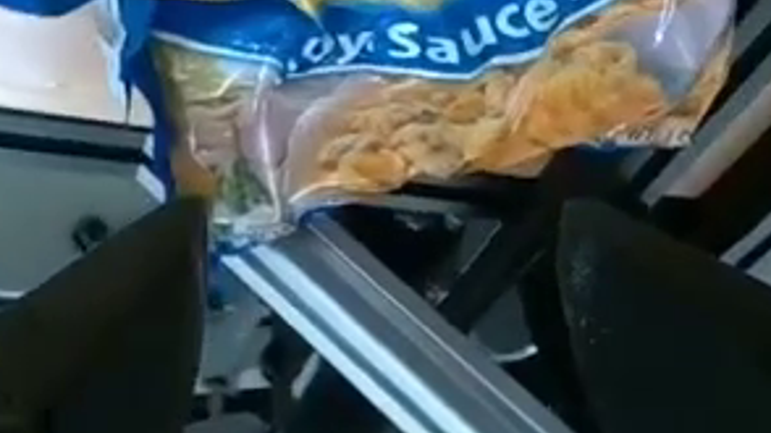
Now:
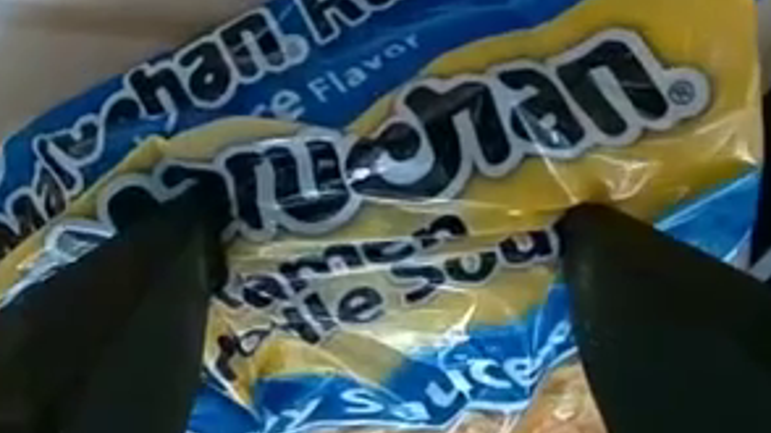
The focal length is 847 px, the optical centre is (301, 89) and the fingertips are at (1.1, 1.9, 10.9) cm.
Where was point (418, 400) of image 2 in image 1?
[452, 39]
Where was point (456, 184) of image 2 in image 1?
out of view
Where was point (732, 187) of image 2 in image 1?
out of view
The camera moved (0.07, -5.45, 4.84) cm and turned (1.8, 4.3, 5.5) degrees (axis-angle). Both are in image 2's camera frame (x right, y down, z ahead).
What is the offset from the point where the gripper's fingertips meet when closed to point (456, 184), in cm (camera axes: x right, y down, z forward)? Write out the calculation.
Match in image 1: out of view, so can't triangulate
Depth by eye ~ 10.2 cm
Right of the camera = (x - centre x) * depth / focal length = (456 - 301) * 10.2 / 847 = 1.9 cm
Down from the camera = (y - centre y) * depth / focal length = (184 - 89) * 10.2 / 847 = 1.1 cm
Offset = (right, down, depth) - fingertips = (1.9, 1.1, 10.2) - (1.1, 1.9, 10.9) = (0.8, -0.8, -0.7) cm
Between the fingers? yes
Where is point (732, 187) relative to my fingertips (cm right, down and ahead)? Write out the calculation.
Match in image 1: out of view, so can't triangulate
Depth by eye ~ 10.6 cm
Right of the camera = (x - centre x) * depth / focal length = (732 - 301) * 10.6 / 847 = 5.4 cm
Down from the camera = (y - centre y) * depth / focal length = (187 - 89) * 10.6 / 847 = 1.2 cm
Offset = (right, down, depth) - fingertips = (5.4, 1.2, 10.6) - (1.1, 1.9, 10.9) = (4.3, -0.7, -0.3) cm
Between the fingers? maybe
